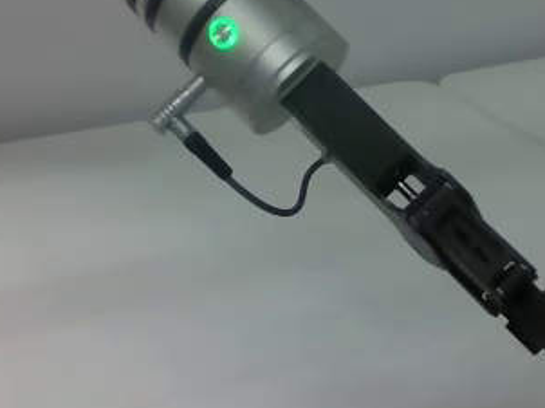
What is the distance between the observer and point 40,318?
645 mm

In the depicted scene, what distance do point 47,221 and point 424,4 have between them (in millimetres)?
429

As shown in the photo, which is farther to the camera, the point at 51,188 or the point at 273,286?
the point at 51,188

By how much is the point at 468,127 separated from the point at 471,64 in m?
0.175

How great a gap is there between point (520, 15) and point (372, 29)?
156mm

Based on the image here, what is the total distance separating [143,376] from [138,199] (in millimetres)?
233

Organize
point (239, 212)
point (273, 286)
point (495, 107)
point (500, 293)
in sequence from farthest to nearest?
point (495, 107), point (239, 212), point (273, 286), point (500, 293)

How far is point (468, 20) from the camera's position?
3.377 feet

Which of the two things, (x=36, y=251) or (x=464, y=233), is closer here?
(x=464, y=233)

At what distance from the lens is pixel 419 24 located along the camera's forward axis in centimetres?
101.6

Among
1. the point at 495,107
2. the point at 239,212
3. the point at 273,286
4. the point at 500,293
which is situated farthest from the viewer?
the point at 495,107

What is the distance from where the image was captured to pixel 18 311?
0.655m

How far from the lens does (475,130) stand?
88.6 centimetres

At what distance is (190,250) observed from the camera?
716mm

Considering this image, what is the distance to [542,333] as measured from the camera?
0.427 m

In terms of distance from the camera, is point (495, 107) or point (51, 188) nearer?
point (51, 188)

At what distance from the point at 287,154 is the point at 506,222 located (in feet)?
0.674

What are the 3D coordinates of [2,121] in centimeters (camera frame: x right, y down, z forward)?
(-22.6, -7.0, 93.9)

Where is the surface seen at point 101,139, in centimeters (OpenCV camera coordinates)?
(-14.0, -5.3, 91.2)

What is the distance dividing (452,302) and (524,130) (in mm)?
294

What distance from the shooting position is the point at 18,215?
777 millimetres

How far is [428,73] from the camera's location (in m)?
1.041

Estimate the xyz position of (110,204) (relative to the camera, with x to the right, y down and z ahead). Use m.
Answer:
(-0.114, 0.000, 0.787)
